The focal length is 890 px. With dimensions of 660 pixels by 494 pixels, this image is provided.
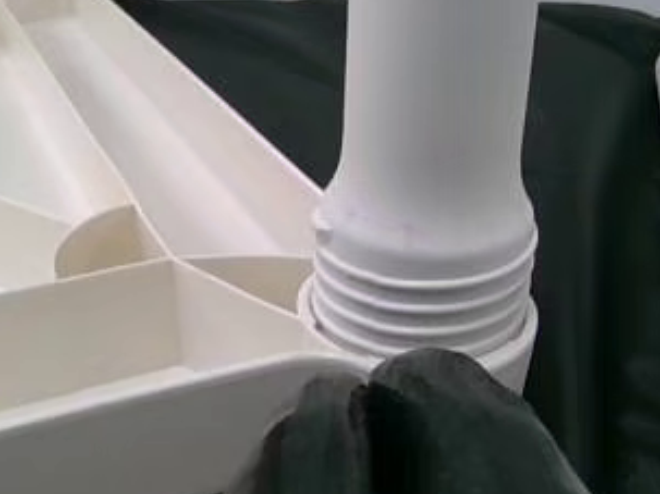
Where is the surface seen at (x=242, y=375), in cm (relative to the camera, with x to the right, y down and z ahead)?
(-1.5, 2.2, 15.3)

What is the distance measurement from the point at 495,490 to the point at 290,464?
17 mm

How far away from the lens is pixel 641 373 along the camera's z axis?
205 millimetres

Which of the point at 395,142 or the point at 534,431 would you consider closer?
the point at 534,431

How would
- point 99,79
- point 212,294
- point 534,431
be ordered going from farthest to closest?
1. point 99,79
2. point 212,294
3. point 534,431

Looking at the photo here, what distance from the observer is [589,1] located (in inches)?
20.36

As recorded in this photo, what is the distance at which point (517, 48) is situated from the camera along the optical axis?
140 mm

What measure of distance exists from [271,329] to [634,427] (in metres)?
0.082

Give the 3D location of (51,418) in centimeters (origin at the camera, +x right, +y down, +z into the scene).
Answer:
(-4.2, 2.6, 13.0)

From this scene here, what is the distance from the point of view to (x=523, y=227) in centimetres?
15.5

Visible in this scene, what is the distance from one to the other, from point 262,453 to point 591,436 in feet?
0.407

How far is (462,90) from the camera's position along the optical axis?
139mm

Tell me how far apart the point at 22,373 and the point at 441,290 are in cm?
8.1

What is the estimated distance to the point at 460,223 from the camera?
14.8 cm

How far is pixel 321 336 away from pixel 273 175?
7.9cm

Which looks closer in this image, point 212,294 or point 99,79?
point 212,294

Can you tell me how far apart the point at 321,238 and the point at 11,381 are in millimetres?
66

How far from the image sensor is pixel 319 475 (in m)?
0.070

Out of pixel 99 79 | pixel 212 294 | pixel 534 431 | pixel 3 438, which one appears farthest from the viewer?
pixel 99 79

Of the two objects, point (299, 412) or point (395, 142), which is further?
point (395, 142)

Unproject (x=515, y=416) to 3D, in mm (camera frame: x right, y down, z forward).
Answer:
(16, 15, 78)

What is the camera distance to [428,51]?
0.136 meters

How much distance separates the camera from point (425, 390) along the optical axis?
82 millimetres
